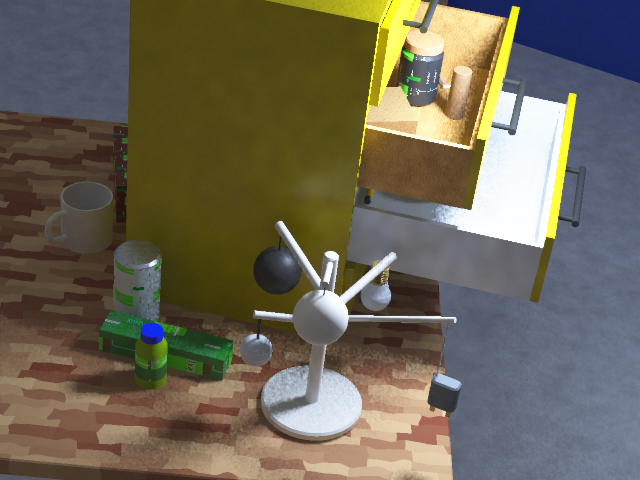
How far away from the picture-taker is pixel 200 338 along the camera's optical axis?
5.973 ft

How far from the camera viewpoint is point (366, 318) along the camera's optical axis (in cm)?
166.2

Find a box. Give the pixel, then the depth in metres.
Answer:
(179, 341), 1.811 metres

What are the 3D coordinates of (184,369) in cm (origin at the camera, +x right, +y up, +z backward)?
(-18.9, -18.1, -181.7)

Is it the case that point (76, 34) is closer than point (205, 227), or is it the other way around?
point (205, 227)

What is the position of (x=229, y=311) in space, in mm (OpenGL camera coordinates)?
(-133, -105, -1916)

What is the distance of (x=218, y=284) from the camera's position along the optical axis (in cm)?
189.1

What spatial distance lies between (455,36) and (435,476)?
0.714 meters

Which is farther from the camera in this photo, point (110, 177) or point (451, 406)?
point (110, 177)

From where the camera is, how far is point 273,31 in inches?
64.45

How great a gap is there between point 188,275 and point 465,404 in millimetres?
1459

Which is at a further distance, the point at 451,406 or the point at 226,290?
the point at 226,290

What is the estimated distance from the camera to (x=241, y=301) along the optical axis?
189.9 cm

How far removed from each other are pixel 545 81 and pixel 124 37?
4.856ft

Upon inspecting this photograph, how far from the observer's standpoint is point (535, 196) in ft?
6.601

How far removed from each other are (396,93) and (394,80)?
135 millimetres

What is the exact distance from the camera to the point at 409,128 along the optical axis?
71.72 inches

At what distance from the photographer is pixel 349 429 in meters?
1.753
